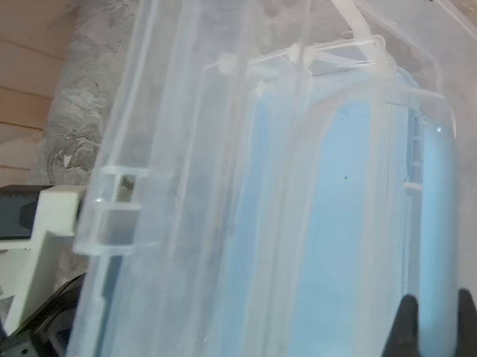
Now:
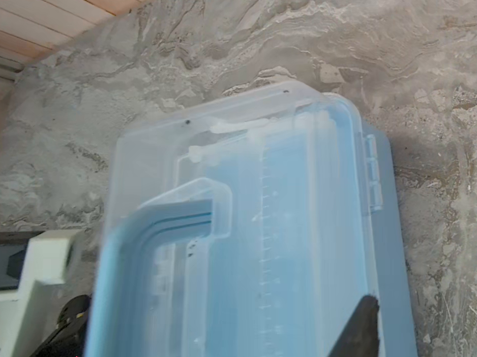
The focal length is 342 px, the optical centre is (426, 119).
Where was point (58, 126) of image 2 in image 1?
[123, 50]
